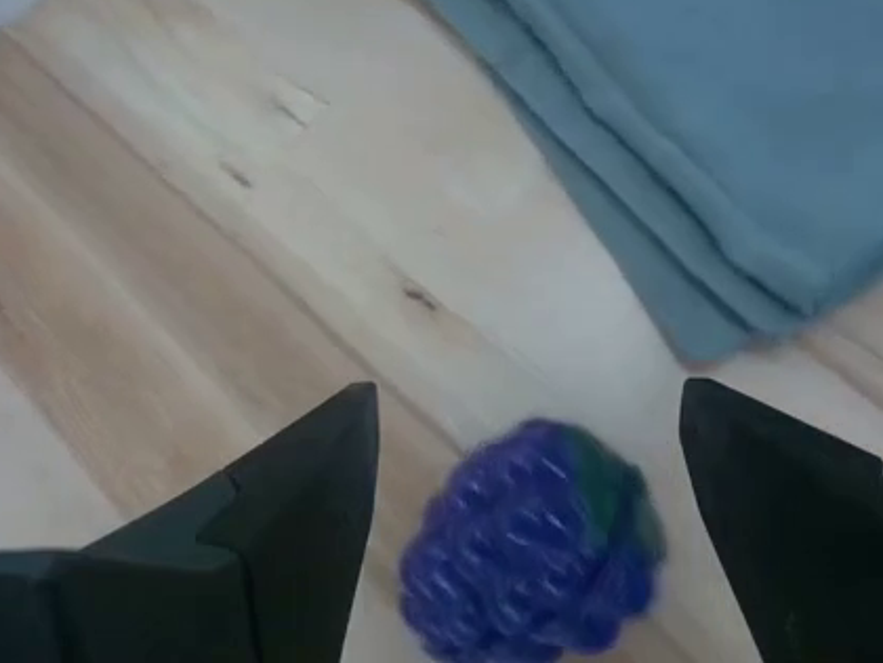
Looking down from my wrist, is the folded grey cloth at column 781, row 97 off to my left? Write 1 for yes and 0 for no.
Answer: 0
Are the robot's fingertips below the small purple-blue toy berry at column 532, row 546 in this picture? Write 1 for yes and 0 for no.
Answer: 0
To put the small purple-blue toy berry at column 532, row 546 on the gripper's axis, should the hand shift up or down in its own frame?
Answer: down
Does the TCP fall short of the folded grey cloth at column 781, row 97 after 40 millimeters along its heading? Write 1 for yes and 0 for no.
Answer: 1
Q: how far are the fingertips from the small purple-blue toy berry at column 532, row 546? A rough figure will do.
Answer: 0.04 meters
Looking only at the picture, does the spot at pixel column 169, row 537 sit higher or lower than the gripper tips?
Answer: lower
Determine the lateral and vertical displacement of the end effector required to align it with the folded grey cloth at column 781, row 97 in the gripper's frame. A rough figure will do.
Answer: right 0.07 meters; up 0.04 meters
